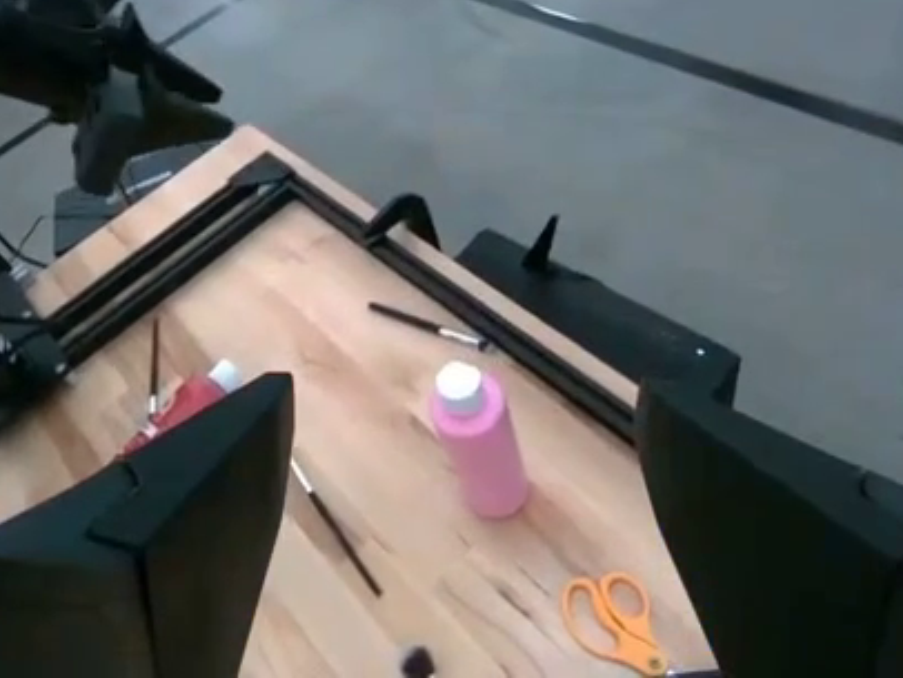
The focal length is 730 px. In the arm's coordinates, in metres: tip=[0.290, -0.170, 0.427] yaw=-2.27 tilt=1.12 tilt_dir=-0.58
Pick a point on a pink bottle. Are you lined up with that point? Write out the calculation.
Pink bottle: pixel (470, 399)
Where the gripper would land if lowered vertically: below the picture
Offset right in the picture ≈ -0.037 m
Offset up in the picture ≈ 0.182 m
Picture right, in the arm's axes = (cos(yaw), sin(yaw)) = (cos(-2.27), sin(-2.27)) = (-0.644, -0.765)
Picture up, in the arm's axes = (-sin(yaw), cos(yaw)) = (0.765, -0.644)
Move = offset right * picture right + offset up * picture up = -0.037 * (-0.644, -0.765) + 0.182 * (0.765, -0.644) = (0.163, -0.089) m
Target = tip + move = (0.290, -0.170) + (0.163, -0.089) = (0.453, -0.259) m
Length of the move = sqrt(0.163^2 + (-0.089)^2) = 0.186 m
Lined up (within 0.02 m)? 0.186 >= 0.02, so no
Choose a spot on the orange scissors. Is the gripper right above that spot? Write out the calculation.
Orange scissors: pixel (628, 632)
Where the gripper would land if lowered vertically: below the picture
Offset right in the picture ≈ 0.035 m
Offset up in the picture ≈ 0.090 m
Picture right, in the arm's axes = (cos(yaw), sin(yaw)) = (cos(-2.27), sin(-2.27)) = (-0.644, -0.765)
Picture up, in the arm's axes = (-sin(yaw), cos(yaw)) = (0.765, -0.644)
Move = offset right * picture right + offset up * picture up = 0.035 * (-0.644, -0.765) + 0.090 * (0.765, -0.644) = (0.046, -0.085) m
Target = tip + move = (0.290, -0.170) + (0.046, -0.085) = (0.336, -0.255) m
Length of the move = sqrt(0.046^2 + (-0.085)^2) = 0.097 m
Lined up (within 0.02 m)? 0.097 >= 0.02, so no
